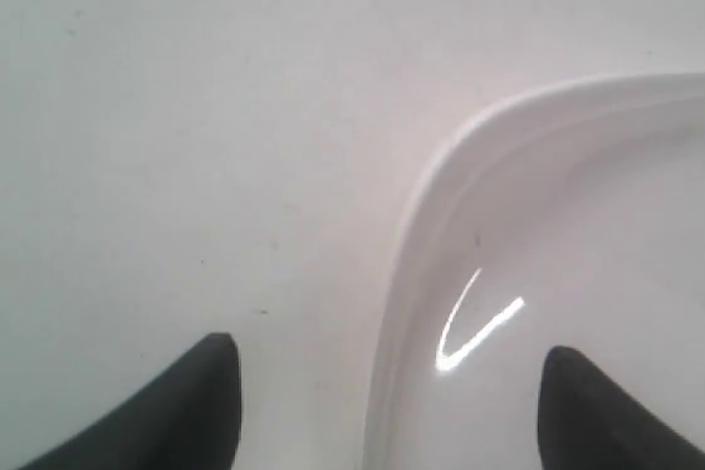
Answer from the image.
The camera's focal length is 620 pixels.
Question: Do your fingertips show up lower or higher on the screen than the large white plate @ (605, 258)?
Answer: Lower.

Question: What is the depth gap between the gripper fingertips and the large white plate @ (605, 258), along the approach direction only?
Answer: 104 millimeters.

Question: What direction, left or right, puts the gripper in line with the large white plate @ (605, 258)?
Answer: Right.

